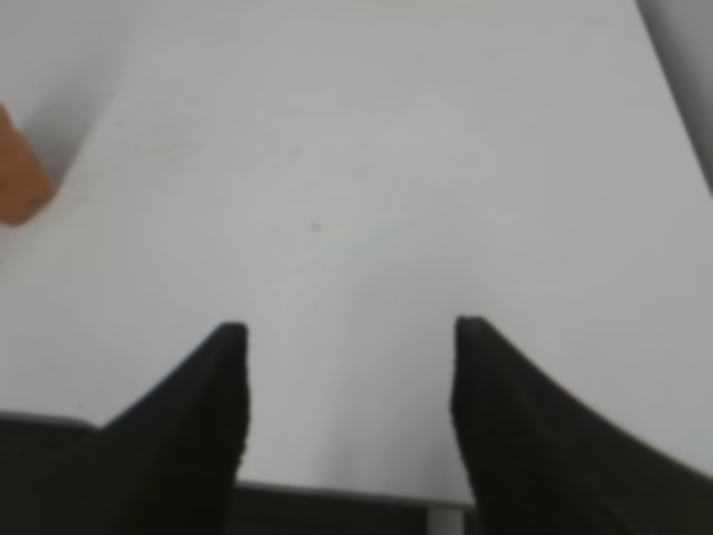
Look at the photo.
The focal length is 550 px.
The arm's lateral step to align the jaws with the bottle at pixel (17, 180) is 222 millimetres to the left.
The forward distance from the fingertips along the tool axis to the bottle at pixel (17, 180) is 265 millimetres.
